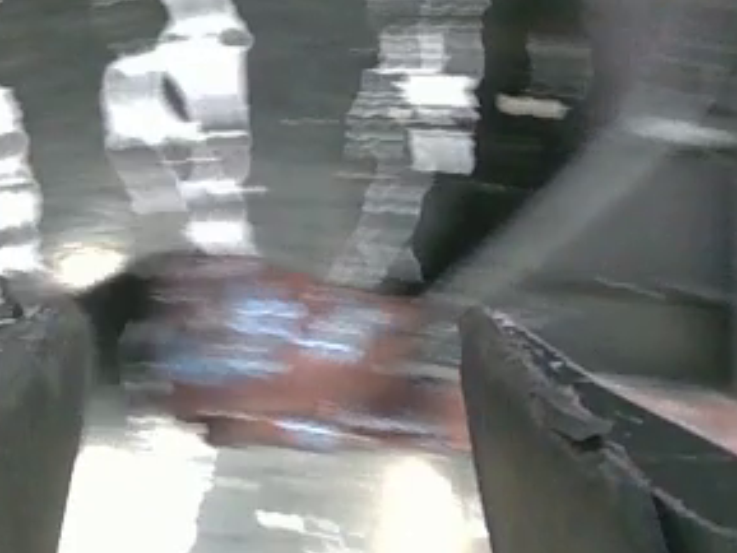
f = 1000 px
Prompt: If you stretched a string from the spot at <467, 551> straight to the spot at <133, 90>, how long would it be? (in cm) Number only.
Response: 14.9

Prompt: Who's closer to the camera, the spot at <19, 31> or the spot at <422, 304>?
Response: spot at <19, 31>

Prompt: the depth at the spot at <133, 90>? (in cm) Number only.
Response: 22.6

